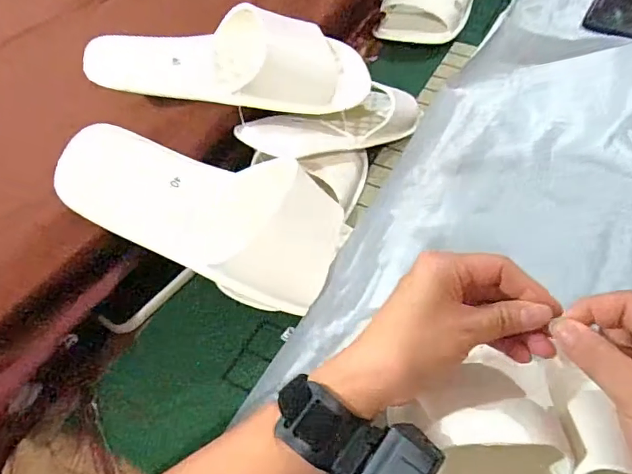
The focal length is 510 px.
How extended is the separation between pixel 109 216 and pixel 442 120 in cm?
37.2

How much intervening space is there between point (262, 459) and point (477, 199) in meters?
0.341

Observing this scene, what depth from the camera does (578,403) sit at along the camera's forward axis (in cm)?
32.3

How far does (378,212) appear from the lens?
46.6 cm

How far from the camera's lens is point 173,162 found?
0.389 m

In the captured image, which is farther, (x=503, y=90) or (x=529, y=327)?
(x=503, y=90)

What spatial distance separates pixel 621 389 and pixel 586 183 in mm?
320

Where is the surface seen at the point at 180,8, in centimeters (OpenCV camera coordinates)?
(-15.5, -26.1, 57.9)

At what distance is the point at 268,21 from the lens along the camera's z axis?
16.90 inches

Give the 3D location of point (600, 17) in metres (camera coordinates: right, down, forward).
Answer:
(0.405, -0.313, 0.721)

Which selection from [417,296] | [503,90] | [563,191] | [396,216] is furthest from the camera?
[503,90]

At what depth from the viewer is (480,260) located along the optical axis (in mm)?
309

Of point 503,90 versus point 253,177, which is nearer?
point 253,177

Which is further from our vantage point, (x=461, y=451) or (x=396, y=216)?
(x=396, y=216)

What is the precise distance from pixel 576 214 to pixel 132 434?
17.45 inches

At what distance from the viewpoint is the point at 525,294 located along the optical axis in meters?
0.308

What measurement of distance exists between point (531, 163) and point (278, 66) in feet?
0.977

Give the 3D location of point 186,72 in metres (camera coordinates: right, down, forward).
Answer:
(-0.114, -0.144, 0.443)

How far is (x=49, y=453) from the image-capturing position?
35.2 centimetres

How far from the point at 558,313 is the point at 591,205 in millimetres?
256

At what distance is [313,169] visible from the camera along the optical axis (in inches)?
18.04

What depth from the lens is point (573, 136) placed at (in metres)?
0.566

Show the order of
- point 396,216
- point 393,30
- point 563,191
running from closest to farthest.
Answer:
point 396,216 < point 563,191 < point 393,30
